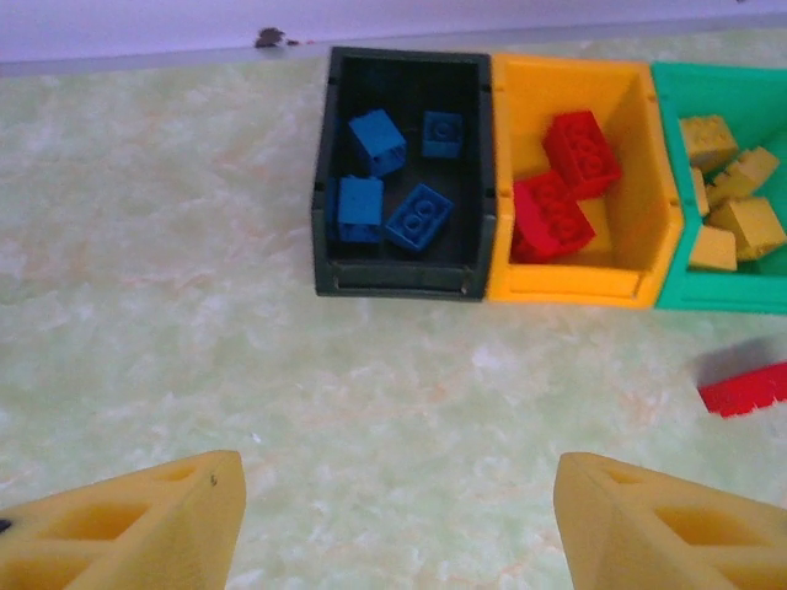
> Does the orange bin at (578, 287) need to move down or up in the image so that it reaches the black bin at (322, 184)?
up
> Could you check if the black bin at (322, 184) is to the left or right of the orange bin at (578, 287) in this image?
left
